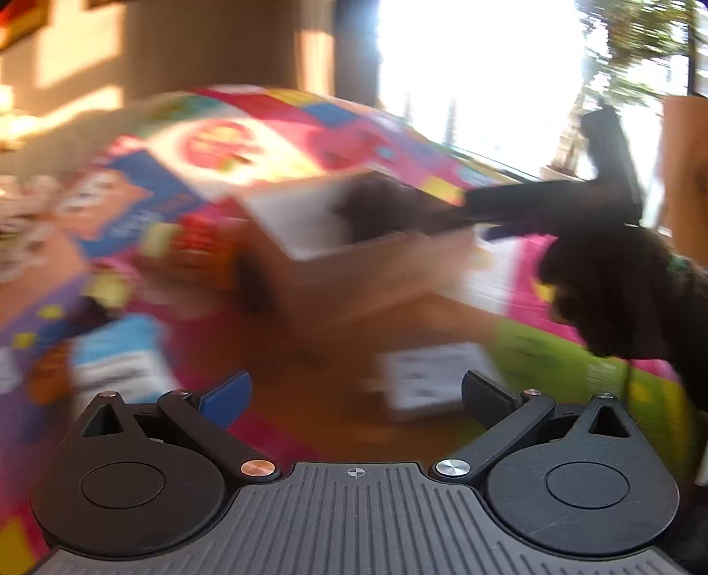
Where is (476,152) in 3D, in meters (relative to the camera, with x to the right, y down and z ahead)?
(1.077, -1.235, 2.620)

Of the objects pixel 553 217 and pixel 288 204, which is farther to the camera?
pixel 288 204

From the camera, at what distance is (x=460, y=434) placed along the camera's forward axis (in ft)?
0.617

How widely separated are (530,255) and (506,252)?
3.6 centimetres

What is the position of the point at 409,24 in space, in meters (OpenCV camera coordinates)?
(0.548, -2.681, 2.496)

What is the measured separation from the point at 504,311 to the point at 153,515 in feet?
1.018

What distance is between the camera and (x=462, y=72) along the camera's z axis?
92.98 inches

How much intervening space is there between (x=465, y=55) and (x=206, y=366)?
3110 mm

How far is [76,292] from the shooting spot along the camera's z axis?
260mm

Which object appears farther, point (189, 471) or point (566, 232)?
point (566, 232)

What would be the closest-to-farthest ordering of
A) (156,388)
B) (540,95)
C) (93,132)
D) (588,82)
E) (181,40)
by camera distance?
(156,388), (93,132), (181,40), (588,82), (540,95)

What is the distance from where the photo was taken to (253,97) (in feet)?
1.898

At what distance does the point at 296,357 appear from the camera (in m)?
0.238

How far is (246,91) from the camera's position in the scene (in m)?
0.598

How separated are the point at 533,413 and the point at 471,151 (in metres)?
3.026

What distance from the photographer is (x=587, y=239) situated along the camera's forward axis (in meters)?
0.168

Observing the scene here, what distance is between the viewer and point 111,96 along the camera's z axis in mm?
899

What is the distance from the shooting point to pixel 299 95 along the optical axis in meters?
0.633

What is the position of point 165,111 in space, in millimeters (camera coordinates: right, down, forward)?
(-378, -359, 510)

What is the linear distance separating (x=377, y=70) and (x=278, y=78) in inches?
15.30

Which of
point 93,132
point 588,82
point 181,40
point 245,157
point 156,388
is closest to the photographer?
point 156,388

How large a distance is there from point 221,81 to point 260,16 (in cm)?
34.0

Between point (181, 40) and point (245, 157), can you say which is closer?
point (245, 157)
